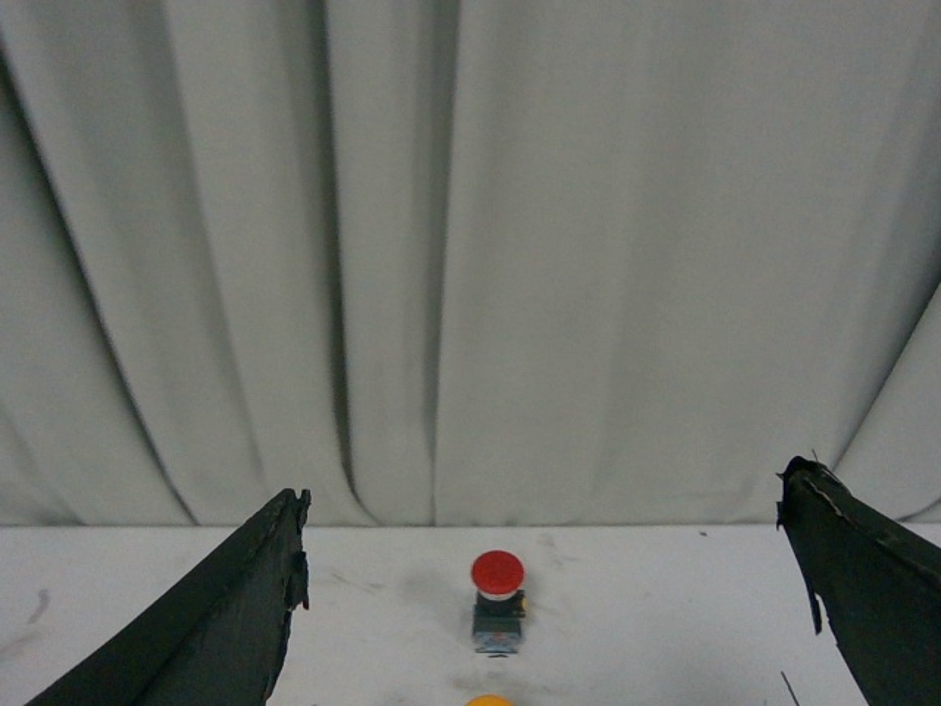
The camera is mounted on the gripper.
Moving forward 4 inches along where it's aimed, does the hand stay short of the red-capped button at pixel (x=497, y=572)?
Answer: Yes.
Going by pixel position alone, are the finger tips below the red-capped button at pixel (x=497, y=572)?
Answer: No.
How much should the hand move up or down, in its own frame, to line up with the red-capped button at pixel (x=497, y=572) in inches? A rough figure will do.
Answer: 11 inches down.
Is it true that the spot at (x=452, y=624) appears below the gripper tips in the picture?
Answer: Yes.
